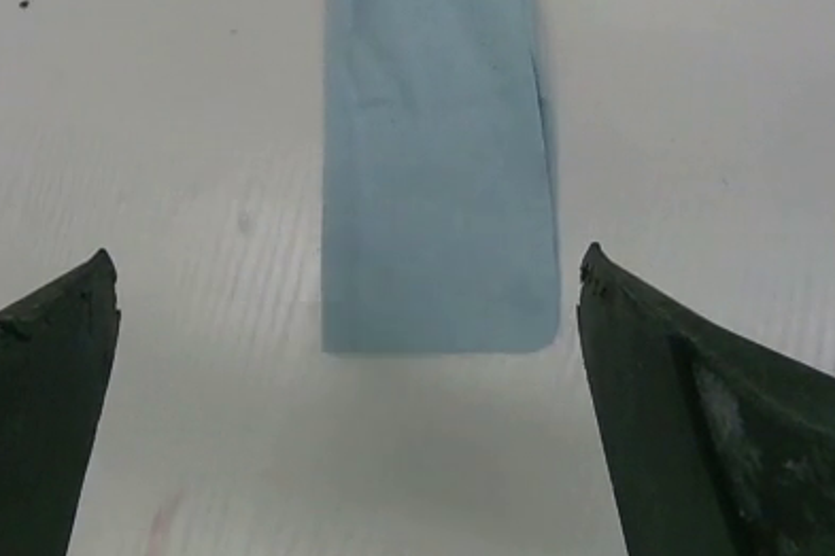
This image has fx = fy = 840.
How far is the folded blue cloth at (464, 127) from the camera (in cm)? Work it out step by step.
Real size: about 6.8 cm
Opposite edges: (324, 127), (551, 127)
Size in the image = 551 - 324 = 227 px
Depth = focal length * real size / size in the image = 840 * 6.8 / 227 = 25.2 cm
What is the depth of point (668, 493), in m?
0.103
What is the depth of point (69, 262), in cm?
26.5
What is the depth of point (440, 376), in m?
0.237
